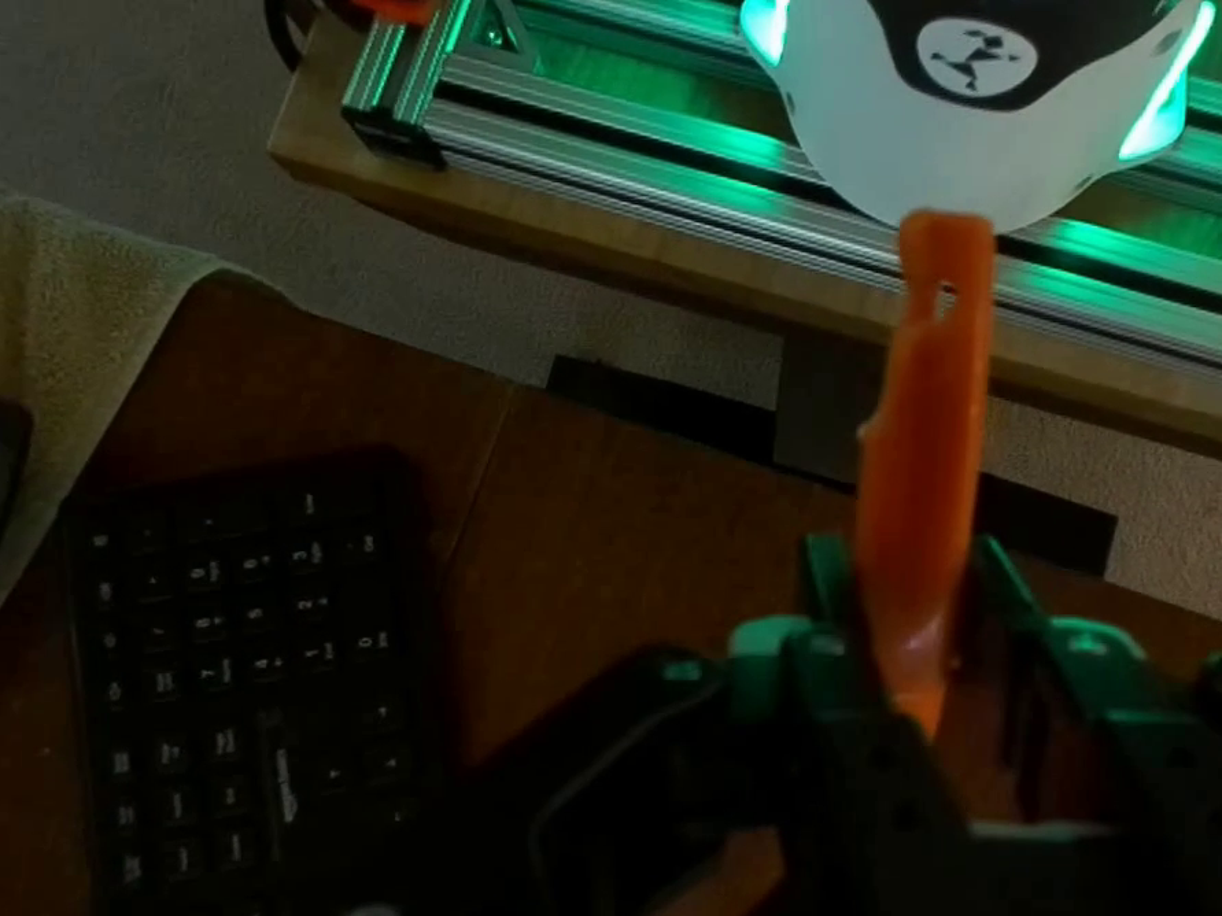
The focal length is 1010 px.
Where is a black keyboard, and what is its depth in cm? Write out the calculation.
Location: (254, 591)
Edges: (246, 474), (277, 914)
Size in pixels = sqrt((277 - 246)^2 + (914 - 474)^2) = 441 px
Actual size ≈ 16.4 cm
Depth = focal length * actual size / size in pixels = 1010 * 16.4 / 441 = 37.6 cm
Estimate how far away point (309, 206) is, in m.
1.231
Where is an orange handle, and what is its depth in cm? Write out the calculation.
Location: (925, 429)
Edges: (862, 466), (977, 478)
Size in pixels = sqrt((977 - 862)^2 + (478 - 466)^2) = 116 px
Actual size ≈ 1.7 cm
Depth = focal length * actual size / size in pixels = 1010 * 1.7 / 116 = 14.8 cm
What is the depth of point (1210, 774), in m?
0.095
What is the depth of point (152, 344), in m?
0.416
